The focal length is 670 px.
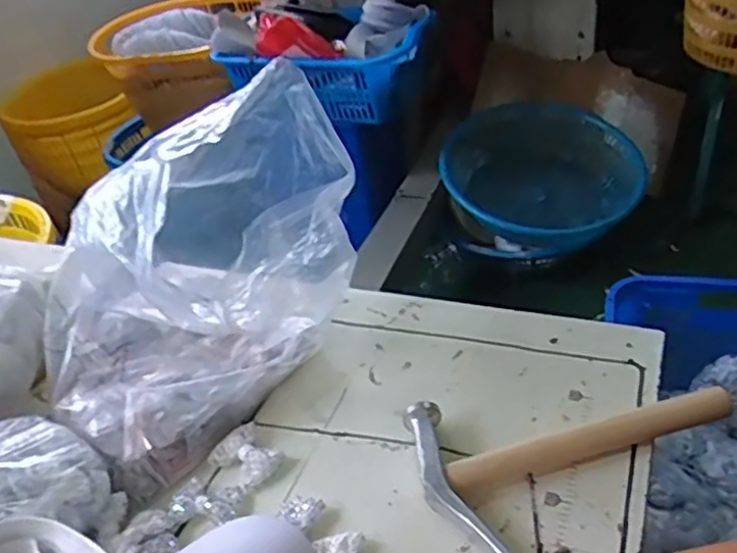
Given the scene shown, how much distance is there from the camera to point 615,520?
427 mm

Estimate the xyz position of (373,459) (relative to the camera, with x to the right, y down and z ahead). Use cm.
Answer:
(0.4, 14.0, 50.6)

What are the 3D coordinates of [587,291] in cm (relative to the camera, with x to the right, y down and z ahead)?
(61.1, 4.1, 181.3)

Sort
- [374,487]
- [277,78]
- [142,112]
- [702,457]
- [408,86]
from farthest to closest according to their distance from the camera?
[142,112] → [408,86] → [702,457] → [277,78] → [374,487]

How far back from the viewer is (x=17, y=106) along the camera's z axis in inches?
91.71

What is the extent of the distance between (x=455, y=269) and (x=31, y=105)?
150.9cm

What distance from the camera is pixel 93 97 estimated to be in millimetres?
2336

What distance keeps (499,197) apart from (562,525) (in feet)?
5.053

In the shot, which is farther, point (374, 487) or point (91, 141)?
point (91, 141)

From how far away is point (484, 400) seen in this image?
530mm

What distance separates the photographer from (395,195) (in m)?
1.801

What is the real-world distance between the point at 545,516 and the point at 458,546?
0.064 m

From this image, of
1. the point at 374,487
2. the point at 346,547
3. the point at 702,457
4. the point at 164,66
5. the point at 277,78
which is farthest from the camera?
the point at 164,66

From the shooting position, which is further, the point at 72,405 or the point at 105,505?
the point at 72,405

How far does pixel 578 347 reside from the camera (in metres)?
0.561

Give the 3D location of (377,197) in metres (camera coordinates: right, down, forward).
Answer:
(0.027, -0.208, 1.797)

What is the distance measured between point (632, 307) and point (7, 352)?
1079 mm

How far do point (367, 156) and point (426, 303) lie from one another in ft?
3.812

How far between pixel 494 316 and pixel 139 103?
1.808 metres

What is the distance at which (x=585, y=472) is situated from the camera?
463mm

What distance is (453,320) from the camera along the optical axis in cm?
60.5

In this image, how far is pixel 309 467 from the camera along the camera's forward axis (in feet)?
1.670
